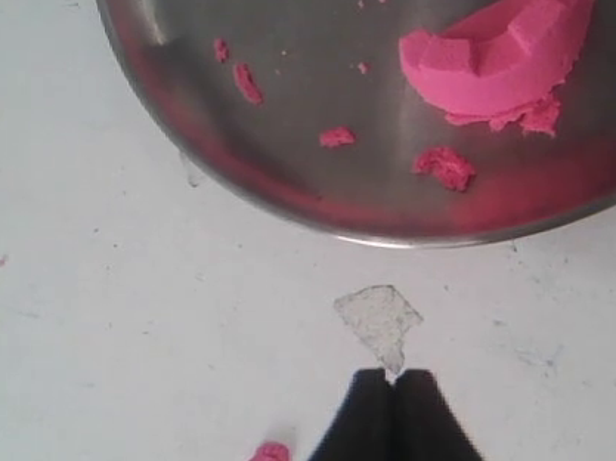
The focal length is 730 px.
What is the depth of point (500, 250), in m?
0.23
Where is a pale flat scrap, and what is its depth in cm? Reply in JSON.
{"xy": [380, 322], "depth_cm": 24.2}
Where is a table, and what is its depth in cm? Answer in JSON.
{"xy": [90, 352], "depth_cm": 27.3}
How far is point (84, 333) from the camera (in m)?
0.27
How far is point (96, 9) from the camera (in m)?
0.28
